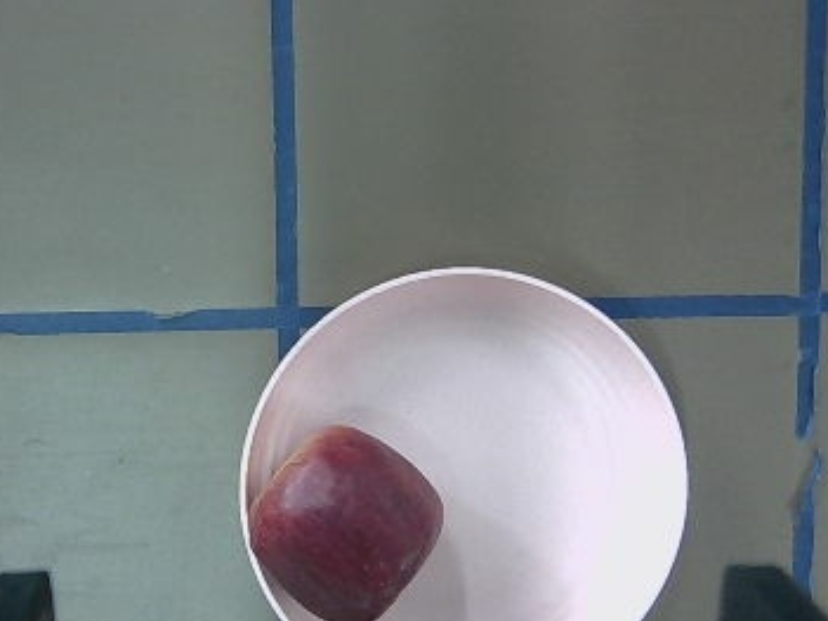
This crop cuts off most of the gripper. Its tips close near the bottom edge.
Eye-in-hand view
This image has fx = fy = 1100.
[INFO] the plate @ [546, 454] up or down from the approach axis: down
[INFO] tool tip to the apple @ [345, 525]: 28 centimeters
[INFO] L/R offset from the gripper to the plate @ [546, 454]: 9 centimeters right
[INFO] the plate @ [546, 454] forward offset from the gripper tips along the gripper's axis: 34 centimeters
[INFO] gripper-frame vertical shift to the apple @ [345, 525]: 9 centimeters down
